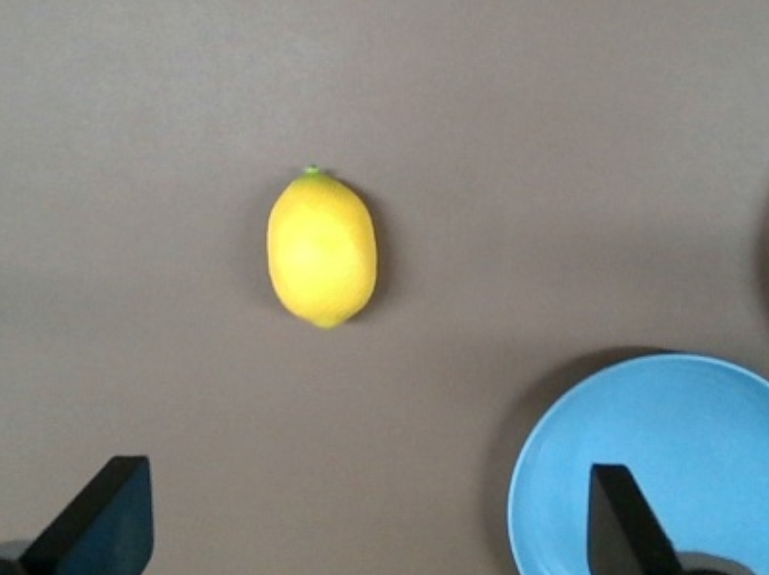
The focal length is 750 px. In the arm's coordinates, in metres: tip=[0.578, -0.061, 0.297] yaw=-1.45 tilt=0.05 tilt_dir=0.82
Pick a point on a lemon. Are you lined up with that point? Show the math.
Lemon: pixel (321, 229)
Spot straight below the gripper: (417, 293)
Gap right in the image ≈ -0.048 m
Gap up in the image ≈ 0.046 m
Image right, in the arm's axes = (cos(yaw), sin(yaw)) = (cos(-1.45), sin(-1.45)) = (0.121, -0.993)
Image up, in the arm's axes = (-sin(yaw), cos(yaw)) = (0.993, 0.121)
Move = gap right × image right + gap up × image up = -0.048 × (0.121, -0.993) + 0.046 × (0.993, 0.121) = (0.040, 0.053) m
New position = tip + move = (0.578, -0.061) + (0.040, 0.053) = (0.618, -0.008) m
Distance to move = √(0.040² + 0.053²) = 0.066 m
Lined up (within 0.02 m)? 0.066 ≥ 0.02, so no
